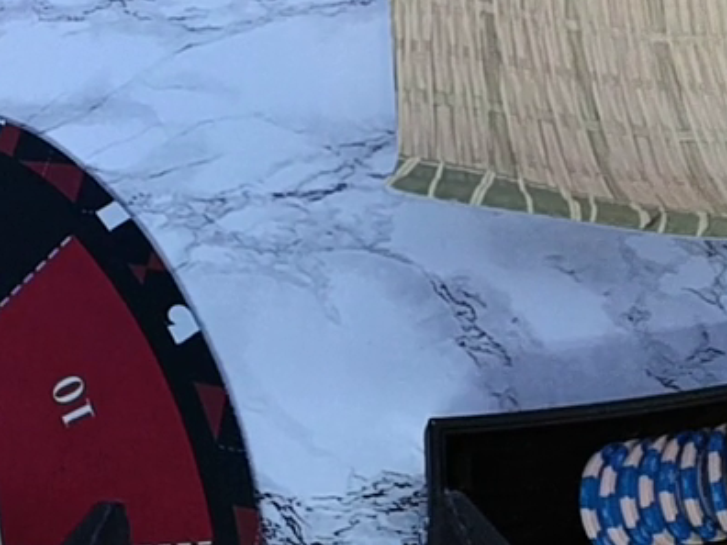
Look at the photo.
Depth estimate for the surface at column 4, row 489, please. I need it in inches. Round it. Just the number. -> 8
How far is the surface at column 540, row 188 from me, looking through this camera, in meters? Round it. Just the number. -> 0.22
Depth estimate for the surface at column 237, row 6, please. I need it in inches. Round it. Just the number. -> 11
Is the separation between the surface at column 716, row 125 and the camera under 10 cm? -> No
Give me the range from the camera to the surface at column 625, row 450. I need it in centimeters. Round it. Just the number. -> 19
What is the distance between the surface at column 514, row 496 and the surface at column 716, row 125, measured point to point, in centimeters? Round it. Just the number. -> 18
